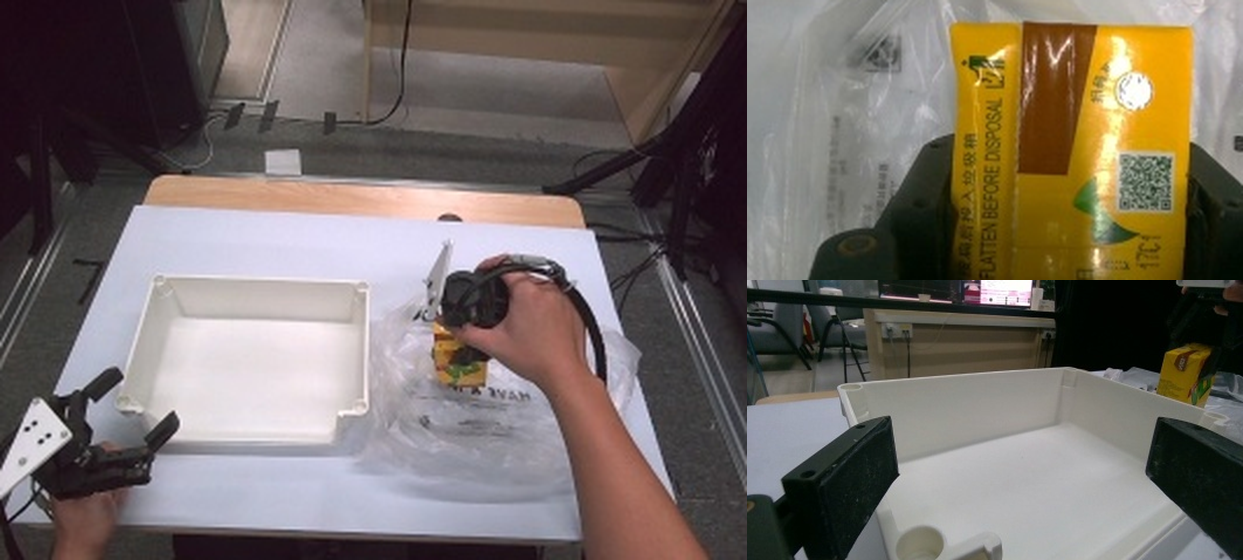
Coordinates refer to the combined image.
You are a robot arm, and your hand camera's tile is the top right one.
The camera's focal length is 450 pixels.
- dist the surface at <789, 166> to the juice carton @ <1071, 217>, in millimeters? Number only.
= 152
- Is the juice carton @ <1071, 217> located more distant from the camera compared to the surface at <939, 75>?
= Nope
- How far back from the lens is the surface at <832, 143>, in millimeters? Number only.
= 193
